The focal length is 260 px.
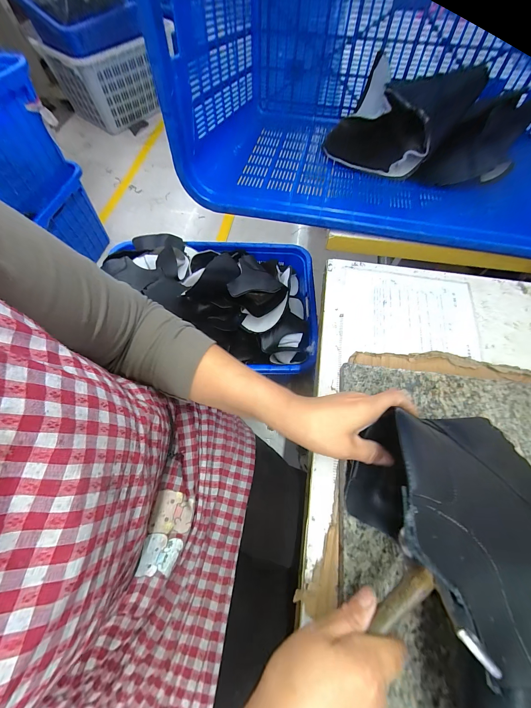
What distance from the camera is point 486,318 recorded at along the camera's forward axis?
426mm

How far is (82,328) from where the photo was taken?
0.224 m

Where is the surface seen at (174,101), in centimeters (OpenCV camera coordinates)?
(-14.4, -39.9, 40.6)

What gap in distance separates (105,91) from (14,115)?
1.231 metres

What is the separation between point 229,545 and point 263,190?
0.639 m

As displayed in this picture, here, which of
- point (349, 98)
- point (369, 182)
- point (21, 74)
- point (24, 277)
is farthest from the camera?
point (21, 74)

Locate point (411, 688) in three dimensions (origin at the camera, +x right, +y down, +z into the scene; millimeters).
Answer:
(133, 303, 233)

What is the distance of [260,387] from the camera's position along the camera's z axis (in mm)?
284

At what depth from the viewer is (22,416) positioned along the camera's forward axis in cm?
14.1

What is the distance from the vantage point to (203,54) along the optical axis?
0.442 metres

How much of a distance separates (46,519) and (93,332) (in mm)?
147

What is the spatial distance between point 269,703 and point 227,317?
77.9 cm

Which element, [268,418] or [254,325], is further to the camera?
[254,325]

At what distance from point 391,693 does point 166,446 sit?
31.6 cm

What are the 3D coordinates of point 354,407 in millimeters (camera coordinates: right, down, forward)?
(91, 55, 262)

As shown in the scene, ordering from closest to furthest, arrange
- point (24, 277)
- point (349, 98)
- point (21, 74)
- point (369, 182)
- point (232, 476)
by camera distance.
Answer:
point (24, 277), point (232, 476), point (369, 182), point (349, 98), point (21, 74)

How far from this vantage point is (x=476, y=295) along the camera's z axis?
445mm

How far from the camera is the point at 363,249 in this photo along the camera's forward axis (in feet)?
1.767

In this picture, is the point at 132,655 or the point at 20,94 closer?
the point at 132,655

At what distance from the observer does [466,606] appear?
17.0 cm

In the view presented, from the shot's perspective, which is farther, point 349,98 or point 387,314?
point 349,98

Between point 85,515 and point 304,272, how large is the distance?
0.979 m

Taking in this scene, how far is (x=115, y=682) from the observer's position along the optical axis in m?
0.293
